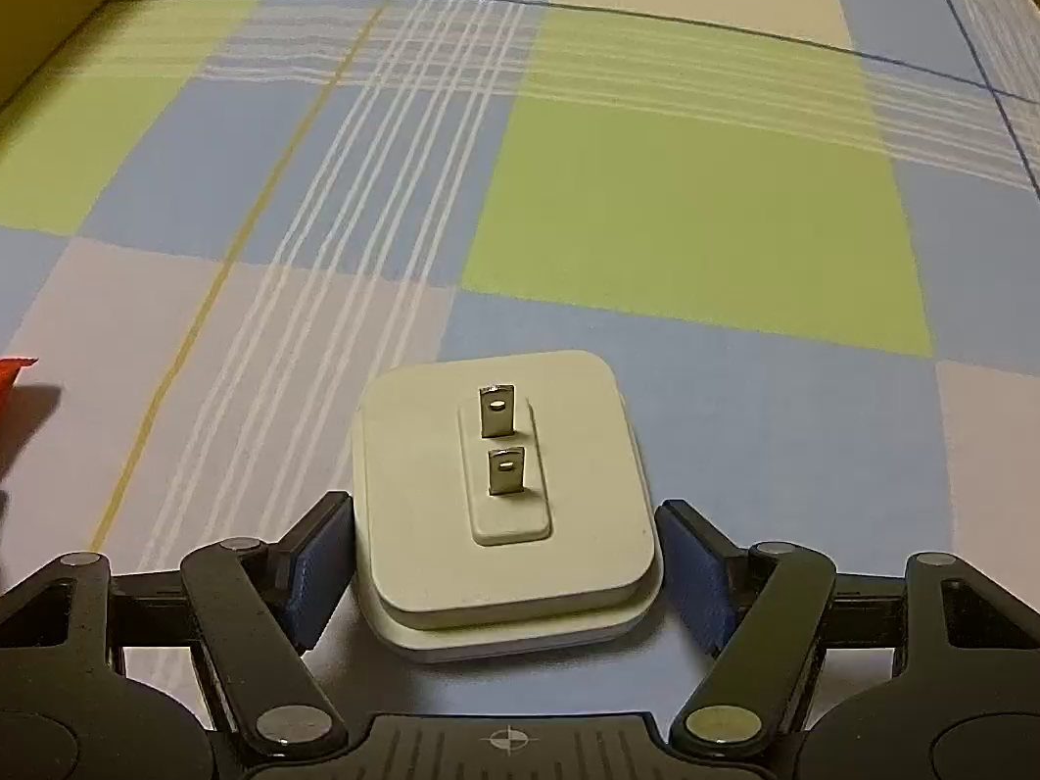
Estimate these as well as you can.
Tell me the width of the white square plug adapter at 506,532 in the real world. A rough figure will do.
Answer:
I'd estimate 5 centimeters.
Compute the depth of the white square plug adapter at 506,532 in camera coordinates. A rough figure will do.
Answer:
I'd estimate 12 centimeters.
